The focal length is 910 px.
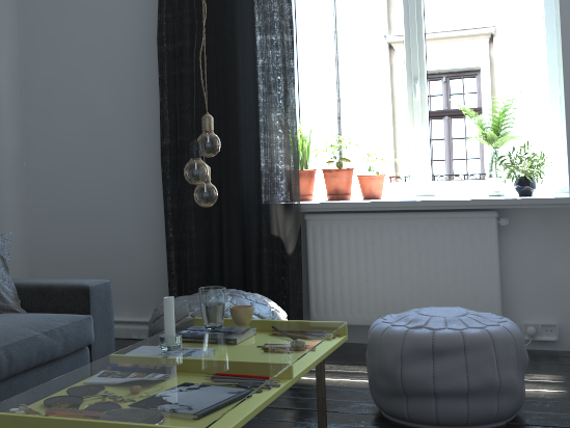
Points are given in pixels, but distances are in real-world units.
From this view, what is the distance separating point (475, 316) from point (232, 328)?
6.06 meters

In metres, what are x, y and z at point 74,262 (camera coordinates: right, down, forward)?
(-1.26, 0.29, 5.45)

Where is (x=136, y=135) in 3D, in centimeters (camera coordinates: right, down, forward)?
(-87, -46, 528)

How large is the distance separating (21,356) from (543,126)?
3.10 m

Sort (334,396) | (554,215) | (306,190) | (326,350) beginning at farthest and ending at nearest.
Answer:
1. (306,190)
2. (554,215)
3. (334,396)
4. (326,350)

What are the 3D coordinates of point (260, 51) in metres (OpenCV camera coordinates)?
(-0.13, -0.88, 4.90)

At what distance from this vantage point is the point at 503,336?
3.49 meters

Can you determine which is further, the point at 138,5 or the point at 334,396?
the point at 138,5

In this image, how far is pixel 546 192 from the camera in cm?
511

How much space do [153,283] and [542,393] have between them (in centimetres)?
228

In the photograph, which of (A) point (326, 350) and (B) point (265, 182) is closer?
(A) point (326, 350)

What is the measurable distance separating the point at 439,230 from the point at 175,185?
144 centimetres

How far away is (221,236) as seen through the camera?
197 inches

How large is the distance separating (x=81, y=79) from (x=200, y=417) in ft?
15.6

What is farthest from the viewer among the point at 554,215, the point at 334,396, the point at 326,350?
the point at 554,215

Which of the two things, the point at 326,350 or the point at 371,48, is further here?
the point at 371,48

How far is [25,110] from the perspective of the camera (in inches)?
216

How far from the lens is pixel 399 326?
3.57 metres

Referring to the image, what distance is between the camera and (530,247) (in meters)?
4.80

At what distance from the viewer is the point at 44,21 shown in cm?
542

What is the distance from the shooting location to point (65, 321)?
3801 mm

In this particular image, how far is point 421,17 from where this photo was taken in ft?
17.2

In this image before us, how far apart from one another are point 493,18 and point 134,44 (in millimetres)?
2046
